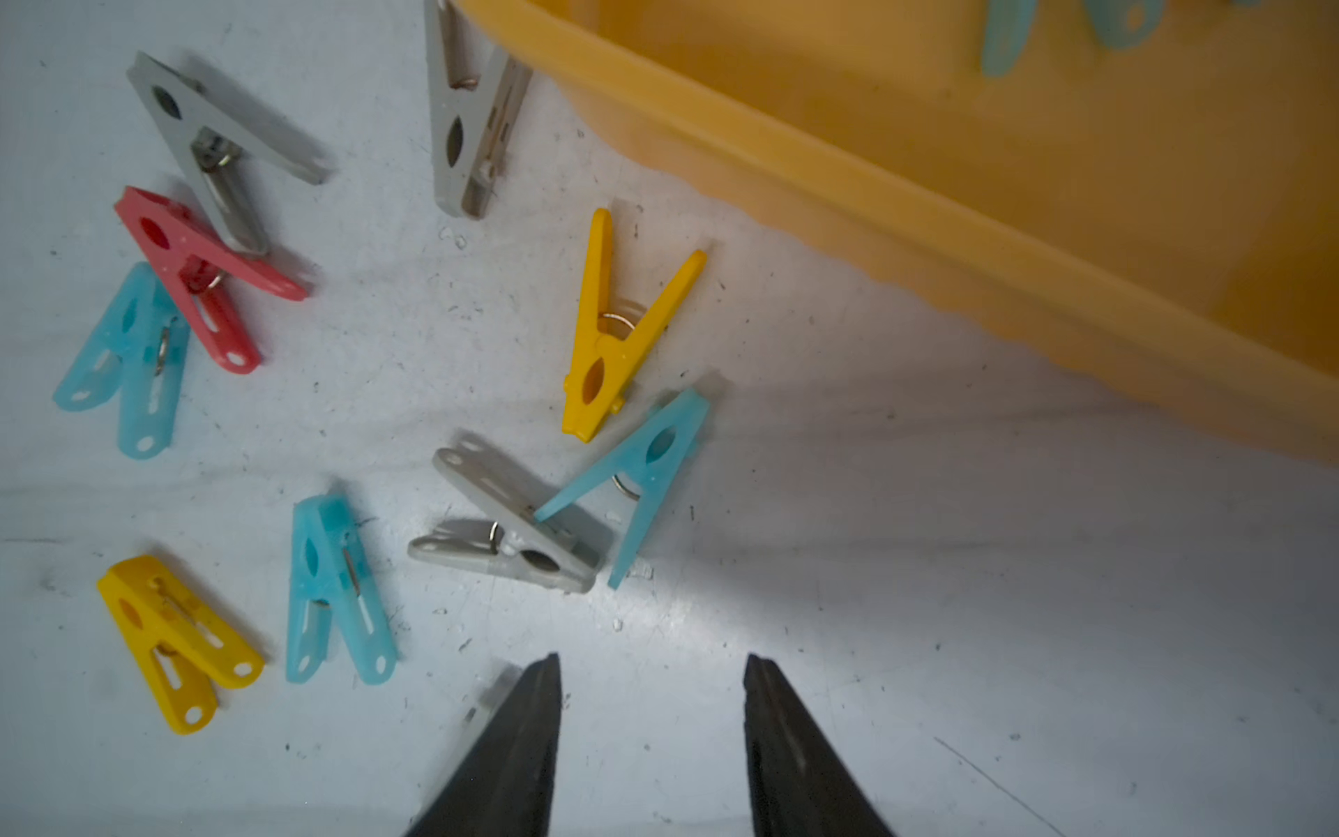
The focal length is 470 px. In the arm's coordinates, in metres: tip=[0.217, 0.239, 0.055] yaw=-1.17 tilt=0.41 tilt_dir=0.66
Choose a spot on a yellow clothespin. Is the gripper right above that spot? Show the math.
Yellow clothespin: pixel (607, 358)
Going straight down, the gripper lands at: (675, 592)
Gap right in the image: about -0.018 m
Gap up in the image: about 0.063 m
Image right, in the arm's axes = (cos(yaw), sin(yaw)) = (cos(-1.17), sin(-1.17)) = (0.390, -0.921)
Image up, in the arm's axes = (-sin(yaw), cos(yaw)) = (0.921, 0.390)
Move = gap right * image right + gap up * image up = -0.018 * (0.390, -0.921) + 0.063 * (0.921, 0.390) = (0.051, 0.041) m
Goal = tip + move = (0.217, 0.239) + (0.051, 0.041) = (0.268, 0.280) m
Length of the move = sqrt(0.051^2 + 0.041^2) = 0.065 m
Lined up (within 0.02 m)? 0.065 >= 0.02, so no
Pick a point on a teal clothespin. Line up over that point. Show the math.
Teal clothespin: pixel (653, 451)
Going straight down, the gripper lands at: (675, 592)
Gap right in the image: about -0.006 m
Gap up in the image: about 0.040 m
Image right, in the arm's axes = (cos(yaw), sin(yaw)) = (cos(-1.17), sin(-1.17)) = (0.390, -0.921)
Image up, in the arm's axes = (-sin(yaw), cos(yaw)) = (0.921, 0.390)
Move = gap right * image right + gap up * image up = -0.006 * (0.390, -0.921) + 0.040 * (0.921, 0.390) = (0.035, 0.021) m
Goal = tip + move = (0.217, 0.239) + (0.035, 0.021) = (0.252, 0.260) m
Length of the move = sqrt(0.035^2 + 0.021^2) = 0.041 m
Lined up already (within 0.02 m)? 0.041 >= 0.02, so no
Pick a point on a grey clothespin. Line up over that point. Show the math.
Grey clothespin: pixel (476, 106)
Going straight down, the gripper lands at: (675, 592)
Gap right in the image: about -0.051 m
Gap up in the image: about 0.123 m
Image right, in the arm's axes = (cos(yaw), sin(yaw)) = (cos(-1.17), sin(-1.17)) = (0.390, -0.921)
Image up, in the arm's axes = (-sin(yaw), cos(yaw)) = (0.921, 0.390)
Move = gap right * image right + gap up * image up = -0.051 * (0.390, -0.921) + 0.123 * (0.921, 0.390) = (0.093, 0.095) m
Goal = tip + move = (0.217, 0.239) + (0.093, 0.095) = (0.310, 0.334) m
Length of the move = sqrt(0.093^2 + 0.095^2) = 0.133 m
Lined up already (within 0.02 m)? 0.133 >= 0.02, so no
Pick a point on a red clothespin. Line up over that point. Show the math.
Red clothespin: pixel (188, 257)
Going straight down, the gripper lands at: (675, 592)
Gap right in the image: about -0.140 m
Gap up in the image: about 0.090 m
Image right, in the arm's axes = (cos(yaw), sin(yaw)) = (cos(-1.17), sin(-1.17)) = (0.390, -0.921)
Image up, in the arm's axes = (-sin(yaw), cos(yaw)) = (0.921, 0.390)
Move = gap right * image right + gap up * image up = -0.140 * (0.390, -0.921) + 0.090 * (0.921, 0.390) = (0.028, 0.164) m
Goal = tip + move = (0.217, 0.239) + (0.028, 0.164) = (0.245, 0.403) m
Length of the move = sqrt(0.028^2 + 0.164^2) = 0.166 m
Lined up already (within 0.02 m)? 0.166 >= 0.02, so no
